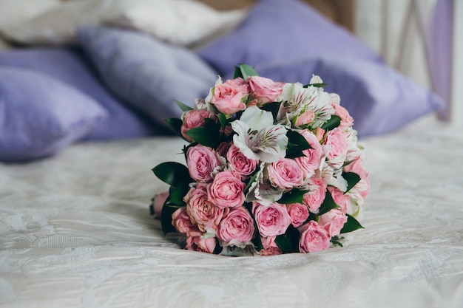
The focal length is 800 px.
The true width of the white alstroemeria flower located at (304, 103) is 2.4 in.
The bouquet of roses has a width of 8.8 in.
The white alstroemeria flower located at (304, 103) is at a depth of 33.4 in.
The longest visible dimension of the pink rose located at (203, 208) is 1.9 in.
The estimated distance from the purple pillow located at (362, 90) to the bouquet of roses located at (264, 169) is 31.7 in.
